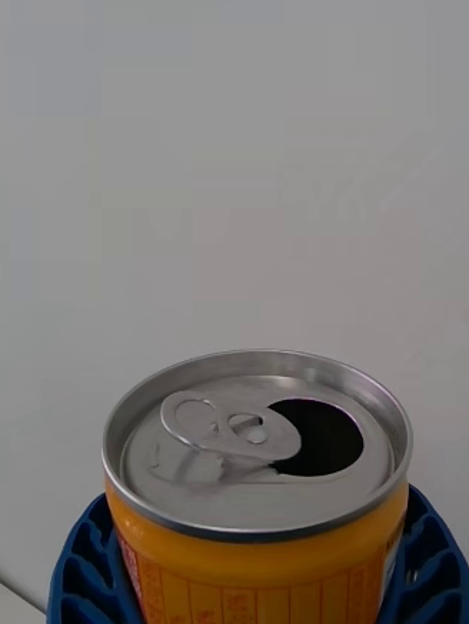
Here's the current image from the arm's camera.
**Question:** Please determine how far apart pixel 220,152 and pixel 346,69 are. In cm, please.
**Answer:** About 5.4 centimetres.

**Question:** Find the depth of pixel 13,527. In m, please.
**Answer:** About 0.482 metres.

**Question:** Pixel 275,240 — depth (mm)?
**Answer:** About 199 millimetres.

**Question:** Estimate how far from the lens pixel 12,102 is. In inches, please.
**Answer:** About 9.7 inches.

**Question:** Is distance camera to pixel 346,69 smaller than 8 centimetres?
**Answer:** No.

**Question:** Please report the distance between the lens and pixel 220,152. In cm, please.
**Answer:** About 19.5 centimetres.

